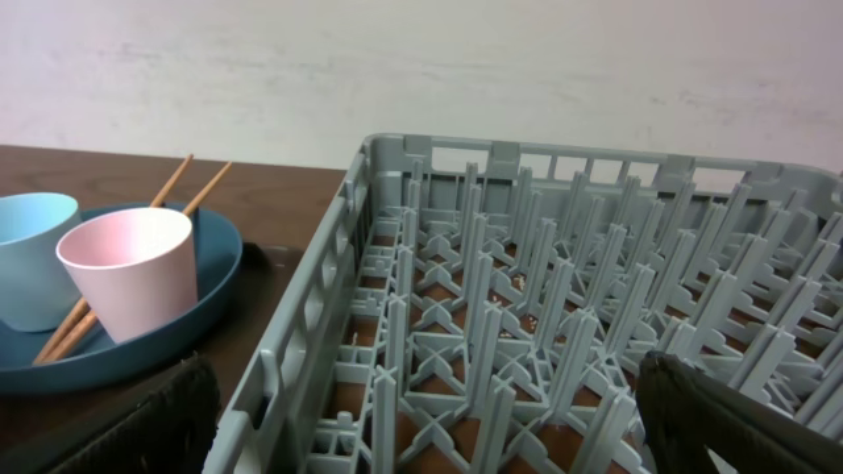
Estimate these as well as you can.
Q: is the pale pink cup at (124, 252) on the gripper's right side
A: Nope
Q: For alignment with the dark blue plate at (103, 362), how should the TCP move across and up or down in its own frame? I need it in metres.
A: You'd move 0.19 metres to the left and 0.10 metres down.
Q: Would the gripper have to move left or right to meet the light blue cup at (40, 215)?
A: I'd say left.
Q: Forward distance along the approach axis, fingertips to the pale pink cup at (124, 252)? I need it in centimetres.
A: 20 centimetres along the approach axis.
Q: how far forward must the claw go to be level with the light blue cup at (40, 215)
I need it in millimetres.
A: 217 millimetres from the fingertips.
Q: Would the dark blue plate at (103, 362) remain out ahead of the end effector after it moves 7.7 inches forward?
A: Nope
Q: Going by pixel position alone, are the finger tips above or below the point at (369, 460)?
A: The finger tips appear above the point at (369, 460) in the frame.
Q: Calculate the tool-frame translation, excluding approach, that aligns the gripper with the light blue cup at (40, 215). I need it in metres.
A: In the end effector's frame, pointing the fingers straight at the light blue cup at (40, 215) calls for a shift of 0.28 metres to the left and 0.05 metres down.
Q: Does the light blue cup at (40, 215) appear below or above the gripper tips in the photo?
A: In the photo, the light blue cup at (40, 215) is above the gripper tips.
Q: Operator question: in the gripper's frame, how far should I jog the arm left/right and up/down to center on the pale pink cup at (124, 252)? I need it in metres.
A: In the gripper's frame, pointing the fingers straight at the pale pink cup at (124, 252) calls for a shift of 0.21 metres to the left and 0.07 metres down.
